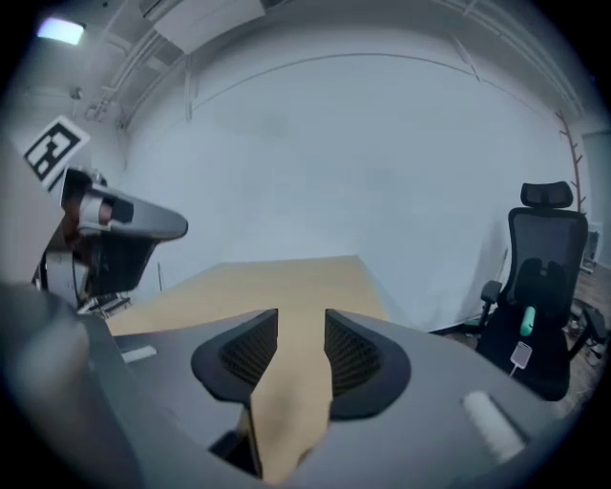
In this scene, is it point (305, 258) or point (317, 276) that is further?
point (305, 258)

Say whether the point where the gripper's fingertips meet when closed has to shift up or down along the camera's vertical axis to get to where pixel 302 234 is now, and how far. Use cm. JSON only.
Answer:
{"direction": "up", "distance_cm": 9.8}

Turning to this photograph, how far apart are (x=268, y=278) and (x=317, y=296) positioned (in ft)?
1.02

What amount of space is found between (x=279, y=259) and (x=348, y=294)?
0.63 m

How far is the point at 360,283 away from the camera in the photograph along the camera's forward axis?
0.58 metres

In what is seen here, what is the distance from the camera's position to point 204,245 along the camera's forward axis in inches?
44.39

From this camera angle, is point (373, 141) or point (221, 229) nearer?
point (373, 141)

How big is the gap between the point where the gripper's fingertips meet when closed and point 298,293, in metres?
0.47

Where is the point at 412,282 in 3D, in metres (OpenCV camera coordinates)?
(0.785, 0.299, 0.889)

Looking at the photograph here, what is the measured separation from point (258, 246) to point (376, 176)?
945mm

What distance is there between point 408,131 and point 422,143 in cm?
13.1

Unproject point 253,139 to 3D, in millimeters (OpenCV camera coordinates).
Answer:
(-378, -747, 906)

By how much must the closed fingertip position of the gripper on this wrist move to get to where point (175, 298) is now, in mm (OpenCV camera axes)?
(-604, 217, 413)

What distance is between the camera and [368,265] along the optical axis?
0.92 meters

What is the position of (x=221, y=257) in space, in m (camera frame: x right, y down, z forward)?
(-0.694, 0.136, 1.111)

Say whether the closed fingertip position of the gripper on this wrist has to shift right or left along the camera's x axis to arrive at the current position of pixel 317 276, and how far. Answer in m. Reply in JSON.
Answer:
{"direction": "right", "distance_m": 0.068}

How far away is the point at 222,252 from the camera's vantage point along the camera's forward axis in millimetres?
1102

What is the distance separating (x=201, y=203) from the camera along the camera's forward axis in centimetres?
106.3

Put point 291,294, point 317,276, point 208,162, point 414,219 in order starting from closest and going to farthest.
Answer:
point 291,294
point 317,276
point 414,219
point 208,162

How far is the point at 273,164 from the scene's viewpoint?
3.007 ft

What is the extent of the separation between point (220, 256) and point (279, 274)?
67.6cm

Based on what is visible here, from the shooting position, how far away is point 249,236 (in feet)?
3.39

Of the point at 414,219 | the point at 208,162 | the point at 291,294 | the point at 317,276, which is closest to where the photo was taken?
the point at 291,294

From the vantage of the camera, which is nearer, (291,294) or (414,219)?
(291,294)

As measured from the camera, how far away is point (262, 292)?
1.900 feet

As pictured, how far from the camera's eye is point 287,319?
40.2cm

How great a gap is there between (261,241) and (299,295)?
0.61m
